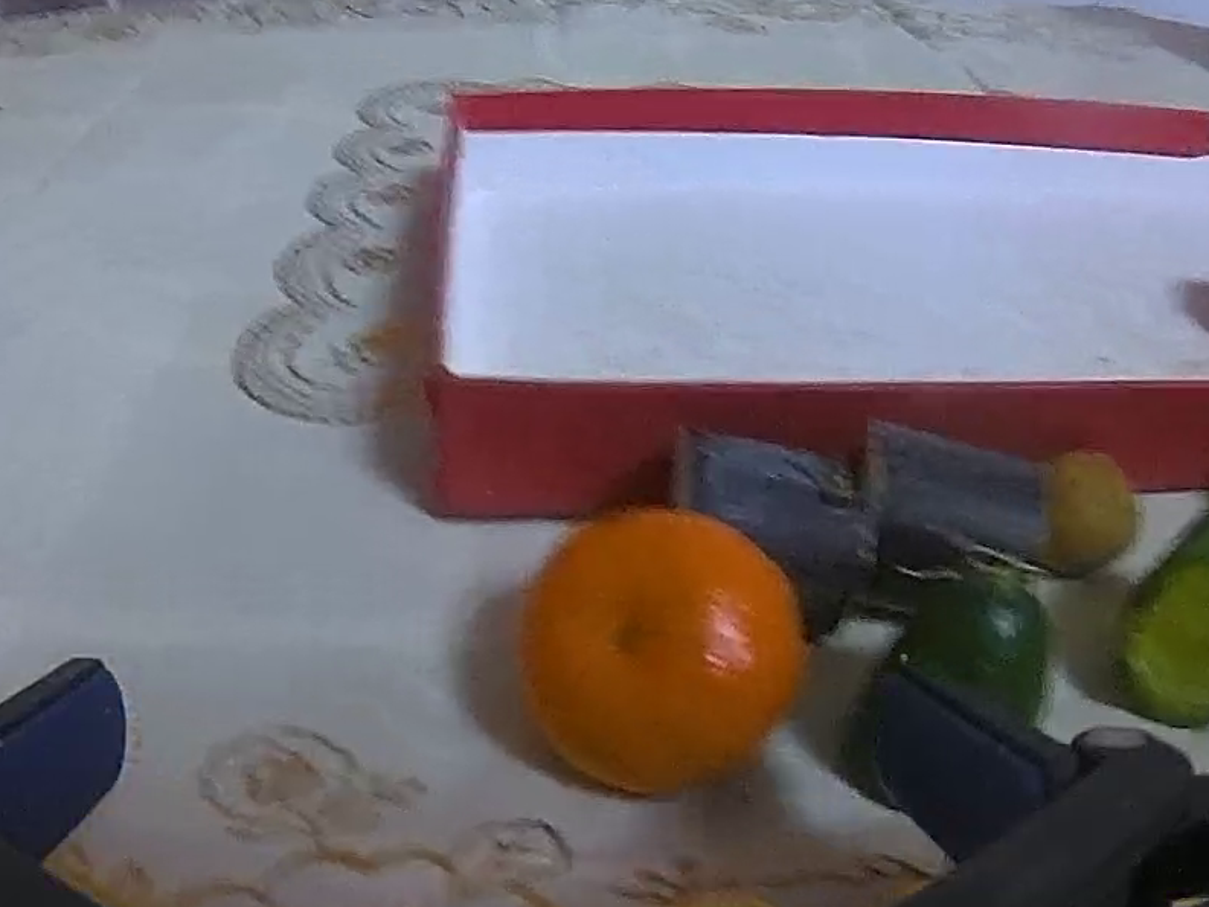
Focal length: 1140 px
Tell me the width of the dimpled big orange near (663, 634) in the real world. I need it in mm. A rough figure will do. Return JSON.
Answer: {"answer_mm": 43}
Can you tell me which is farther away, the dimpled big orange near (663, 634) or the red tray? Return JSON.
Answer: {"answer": "red tray"}
